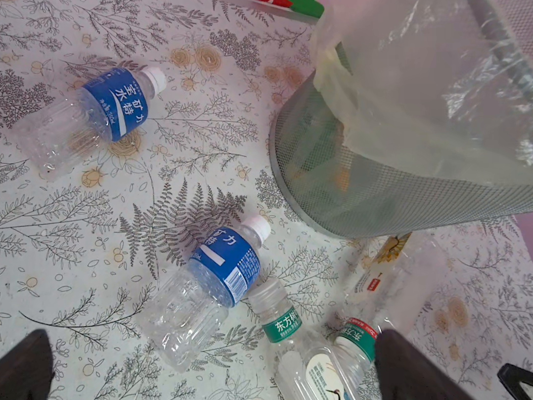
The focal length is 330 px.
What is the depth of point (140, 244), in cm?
35.4
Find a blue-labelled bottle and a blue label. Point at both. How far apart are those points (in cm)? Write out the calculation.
Blue-labelled bottle: at (182, 317), depth ≈ 34.6 cm
Blue label: at (113, 88), depth ≈ 33.0 cm
Offset in the image plane ≈ 22.9 cm
Depth offset = 34.6 - 33.0 = 1.6 cm
Straight-line distance = sqrt(offset in the image plane^2 + depth offset^2) = sqrt(22.9^2 + 1.6^2) = 23.0 cm
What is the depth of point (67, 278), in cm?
31.7
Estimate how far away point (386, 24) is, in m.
0.233
